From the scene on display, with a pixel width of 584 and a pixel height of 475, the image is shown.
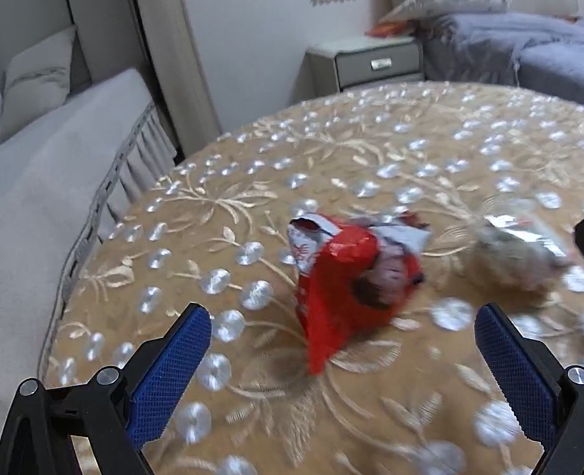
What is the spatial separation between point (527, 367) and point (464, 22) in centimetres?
155.0

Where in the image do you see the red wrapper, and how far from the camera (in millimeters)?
[352, 284], 157 millimeters

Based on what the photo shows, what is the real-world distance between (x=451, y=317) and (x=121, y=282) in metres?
0.267

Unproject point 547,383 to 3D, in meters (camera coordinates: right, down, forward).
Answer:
(0.061, 0.038, 0.056)

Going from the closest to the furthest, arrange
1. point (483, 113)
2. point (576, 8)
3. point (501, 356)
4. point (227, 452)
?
point (501, 356)
point (227, 452)
point (483, 113)
point (576, 8)

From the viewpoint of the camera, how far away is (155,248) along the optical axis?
293mm

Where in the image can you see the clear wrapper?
(517,257)

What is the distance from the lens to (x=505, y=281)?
163mm

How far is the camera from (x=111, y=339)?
0.221 metres

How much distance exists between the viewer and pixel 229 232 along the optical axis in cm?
28.4

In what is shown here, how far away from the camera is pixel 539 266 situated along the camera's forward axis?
0.477 ft

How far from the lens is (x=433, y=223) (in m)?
0.235

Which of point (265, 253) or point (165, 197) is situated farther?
point (165, 197)

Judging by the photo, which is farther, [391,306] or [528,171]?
[528,171]

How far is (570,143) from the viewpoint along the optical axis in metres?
0.270

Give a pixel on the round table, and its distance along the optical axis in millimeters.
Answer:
[339,141], 369 millimeters

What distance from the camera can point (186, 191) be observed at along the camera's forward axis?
0.359m

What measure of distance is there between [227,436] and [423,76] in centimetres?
167.1

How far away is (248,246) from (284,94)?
5.248 ft

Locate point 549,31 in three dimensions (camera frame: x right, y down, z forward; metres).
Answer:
(1.138, -0.944, 0.912)
